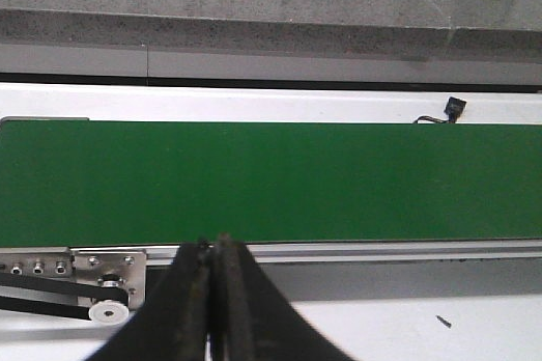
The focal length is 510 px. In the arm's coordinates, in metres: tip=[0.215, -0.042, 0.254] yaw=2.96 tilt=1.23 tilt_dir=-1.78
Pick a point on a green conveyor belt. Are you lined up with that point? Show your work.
Green conveyor belt: pixel (70, 184)
Where the gripper would land if lowered straight down: below the image
Offset right in the image ~ -0.090 m
Offset up in the image ~ 0.229 m
Image right, in the arm's axes = (cos(yaw), sin(yaw)) = (cos(2.96), sin(2.96)) = (-0.984, 0.181)
Image up, in the arm's axes = (-sin(yaw), cos(yaw)) = (-0.181, -0.984)
Move = offset right * image right + offset up * image up = -0.090 * (-0.984, 0.181) + 0.229 * (-0.181, -0.984) = (0.047, -0.242) m
Goal = tip + move = (0.215, -0.042) + (0.047, -0.242) = (0.262, -0.284) m
Distance to move = sqrt(0.047**2 + (-0.242)**2) = 0.247 m
Lined up (within 0.02 m)? 0.247 >= 0.02, so no
